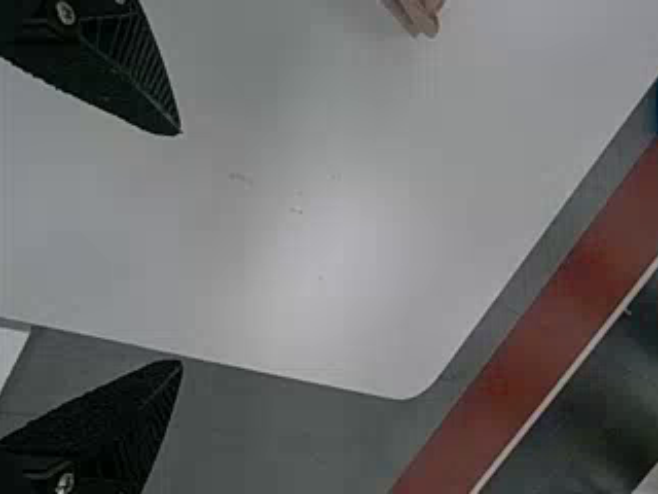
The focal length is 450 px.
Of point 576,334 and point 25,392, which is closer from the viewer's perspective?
point 25,392

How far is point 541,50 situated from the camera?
1.153 feet

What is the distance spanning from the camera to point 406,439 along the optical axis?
211.2cm

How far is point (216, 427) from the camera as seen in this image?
151.4cm

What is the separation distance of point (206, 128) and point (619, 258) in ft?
8.426

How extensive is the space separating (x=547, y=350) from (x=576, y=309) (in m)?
0.274

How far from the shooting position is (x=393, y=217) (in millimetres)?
364

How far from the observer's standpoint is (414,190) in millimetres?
361

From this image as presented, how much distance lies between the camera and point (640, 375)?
126.73 inches

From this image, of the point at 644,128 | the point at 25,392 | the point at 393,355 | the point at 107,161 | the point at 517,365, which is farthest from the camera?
the point at 517,365

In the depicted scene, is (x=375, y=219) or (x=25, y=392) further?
(x=25, y=392)

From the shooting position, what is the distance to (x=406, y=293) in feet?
1.355

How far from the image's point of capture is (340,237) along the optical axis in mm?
350

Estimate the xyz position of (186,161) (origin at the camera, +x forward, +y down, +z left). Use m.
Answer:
(0.273, -0.051, 0.085)

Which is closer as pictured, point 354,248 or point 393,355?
point 354,248

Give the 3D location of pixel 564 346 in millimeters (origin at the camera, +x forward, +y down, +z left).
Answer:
(2439, 566, -1334)

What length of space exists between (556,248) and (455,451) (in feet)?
4.133

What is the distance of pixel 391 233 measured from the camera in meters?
0.371

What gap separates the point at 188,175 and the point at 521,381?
253.1 cm

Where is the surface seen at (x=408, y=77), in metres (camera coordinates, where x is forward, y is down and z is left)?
(0.313, -0.120, -0.056)

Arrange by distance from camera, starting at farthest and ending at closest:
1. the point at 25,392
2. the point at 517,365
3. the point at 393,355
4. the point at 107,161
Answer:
the point at 517,365, the point at 25,392, the point at 393,355, the point at 107,161

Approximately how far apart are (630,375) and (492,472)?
1300 millimetres

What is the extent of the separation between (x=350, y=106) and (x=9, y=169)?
0.650 feet
